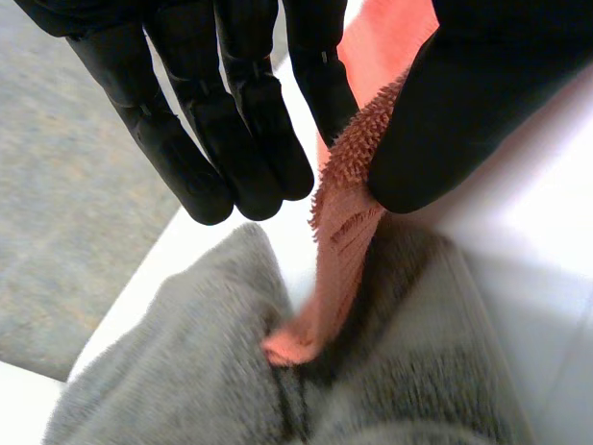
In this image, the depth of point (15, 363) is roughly fifty centimetres.
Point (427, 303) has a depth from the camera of twelve centimetres.
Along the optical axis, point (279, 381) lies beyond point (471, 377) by three centimetres.
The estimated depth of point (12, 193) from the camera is forty-seven centimetres.
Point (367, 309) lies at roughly fourteen centimetres from the camera.
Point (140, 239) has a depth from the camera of fifty-six centimetres.
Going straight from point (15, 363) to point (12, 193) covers twenty-three centimetres.
